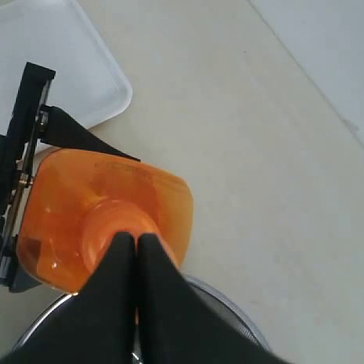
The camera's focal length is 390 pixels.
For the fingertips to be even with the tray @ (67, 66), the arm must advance 13.5 inches.
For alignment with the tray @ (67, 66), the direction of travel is left.
